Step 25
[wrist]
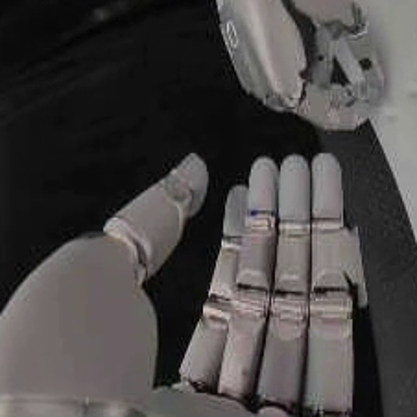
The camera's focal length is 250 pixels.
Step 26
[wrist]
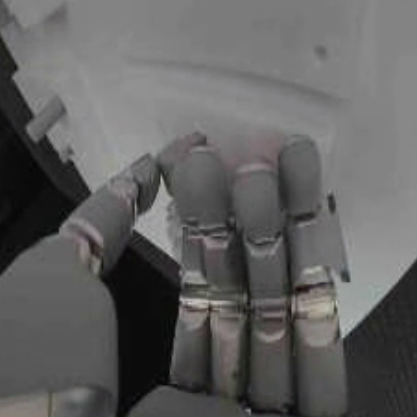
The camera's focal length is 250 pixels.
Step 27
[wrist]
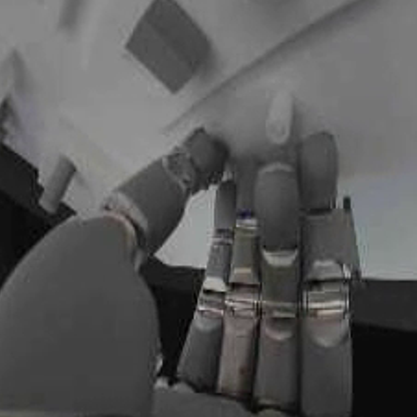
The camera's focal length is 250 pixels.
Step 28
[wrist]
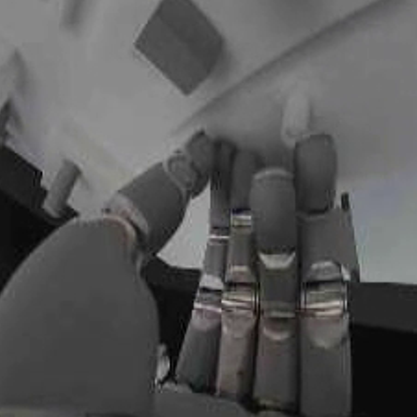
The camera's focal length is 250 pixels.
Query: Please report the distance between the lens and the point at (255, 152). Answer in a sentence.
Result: Relative to the camera, the point at (255, 152) sits at a depth of 124 millimeters.
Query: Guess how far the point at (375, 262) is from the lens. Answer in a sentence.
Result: From the lens, the point at (375, 262) is about 152 millimeters away.
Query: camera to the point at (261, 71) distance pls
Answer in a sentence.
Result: The point at (261, 71) is at a depth of 91 millimeters.
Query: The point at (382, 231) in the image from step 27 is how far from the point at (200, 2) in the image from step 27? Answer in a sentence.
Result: The distance of the point at (200, 2) in the image from step 27 from the point at (382, 231) in the image from step 27 is about 137 millimeters.
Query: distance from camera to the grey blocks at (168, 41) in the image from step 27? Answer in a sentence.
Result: Along the camera's viewing axis, the grey blocks at (168, 41) in the image from step 27 is 69 millimeters out.
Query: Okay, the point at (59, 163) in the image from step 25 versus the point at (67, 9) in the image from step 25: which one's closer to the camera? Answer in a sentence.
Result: Depth-wise, of the point at (59, 163) in the image from step 25 and the point at (67, 9) in the image from step 25, the nearer is the point at (59, 163) in the image from step 25.
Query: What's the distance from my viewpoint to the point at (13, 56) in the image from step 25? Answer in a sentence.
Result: Seen from the camera, the point at (13, 56) in the image from step 25 lies at a depth of 1244 millimeters.
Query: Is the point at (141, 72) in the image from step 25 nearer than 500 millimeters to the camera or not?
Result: no
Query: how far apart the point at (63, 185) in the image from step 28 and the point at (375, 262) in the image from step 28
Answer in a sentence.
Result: The vector from the point at (63, 185) in the image from step 28 to the point at (375, 262) in the image from step 28 has a length of 226 millimeters.
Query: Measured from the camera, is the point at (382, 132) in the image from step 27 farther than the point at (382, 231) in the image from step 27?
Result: no
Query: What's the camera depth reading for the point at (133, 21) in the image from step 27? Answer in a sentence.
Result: The picture puts the point at (133, 21) in the image from step 27 at a depth of 83 millimeters.
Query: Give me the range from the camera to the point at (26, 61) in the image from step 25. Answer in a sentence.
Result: The z-distance from the camera to the point at (26, 61) in the image from step 25 is 1306 millimeters.
